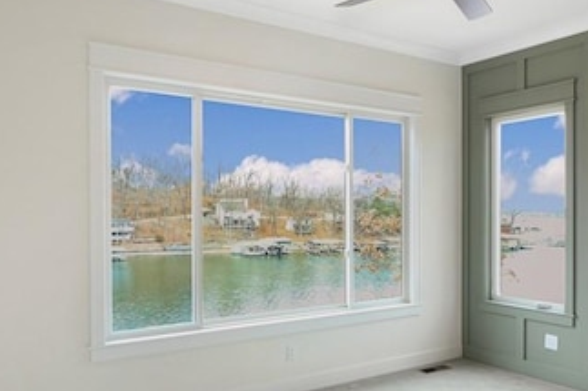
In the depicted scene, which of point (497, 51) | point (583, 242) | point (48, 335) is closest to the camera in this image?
point (48, 335)

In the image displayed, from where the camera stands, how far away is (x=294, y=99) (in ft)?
14.3

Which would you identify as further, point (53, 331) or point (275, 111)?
point (275, 111)

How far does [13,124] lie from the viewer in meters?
3.42

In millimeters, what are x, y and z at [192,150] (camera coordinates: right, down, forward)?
(-664, -299, 4045)

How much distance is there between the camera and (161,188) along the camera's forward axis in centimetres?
395

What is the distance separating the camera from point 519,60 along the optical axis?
15.2 ft

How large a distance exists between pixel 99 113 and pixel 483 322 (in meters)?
3.48

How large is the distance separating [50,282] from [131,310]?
538mm

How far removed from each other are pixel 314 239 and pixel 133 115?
5.27 feet

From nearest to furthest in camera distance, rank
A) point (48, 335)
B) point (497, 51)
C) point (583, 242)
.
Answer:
point (48, 335), point (583, 242), point (497, 51)

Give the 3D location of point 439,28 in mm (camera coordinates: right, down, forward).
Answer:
(1144, -1299, 4474)

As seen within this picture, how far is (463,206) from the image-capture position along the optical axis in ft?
16.9

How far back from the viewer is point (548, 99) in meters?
4.38

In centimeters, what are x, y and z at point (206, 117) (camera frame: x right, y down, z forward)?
(-58, -53, 414)

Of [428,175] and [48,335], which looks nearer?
[48,335]

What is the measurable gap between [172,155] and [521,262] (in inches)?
116

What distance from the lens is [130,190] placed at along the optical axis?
12.6 feet

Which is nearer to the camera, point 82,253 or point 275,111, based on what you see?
point 82,253

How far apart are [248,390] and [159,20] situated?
2.53 m

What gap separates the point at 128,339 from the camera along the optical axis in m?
3.73

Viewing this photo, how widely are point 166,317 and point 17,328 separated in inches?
34.3

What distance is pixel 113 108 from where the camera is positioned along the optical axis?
3.82m
